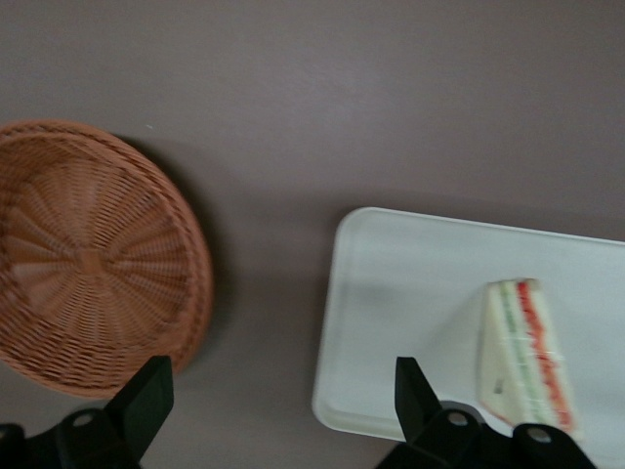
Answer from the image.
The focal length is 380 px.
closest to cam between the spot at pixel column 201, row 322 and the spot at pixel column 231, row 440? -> The spot at pixel column 201, row 322
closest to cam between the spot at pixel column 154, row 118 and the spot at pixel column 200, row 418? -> The spot at pixel column 154, row 118
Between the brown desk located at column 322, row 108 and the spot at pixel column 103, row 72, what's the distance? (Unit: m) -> 0.225 m
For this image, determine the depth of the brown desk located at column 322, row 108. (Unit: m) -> 0.369 m
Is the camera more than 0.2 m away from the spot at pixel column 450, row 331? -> Yes
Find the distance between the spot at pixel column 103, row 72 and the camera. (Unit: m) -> 0.379 m
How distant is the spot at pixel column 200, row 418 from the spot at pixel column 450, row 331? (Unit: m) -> 0.319 m
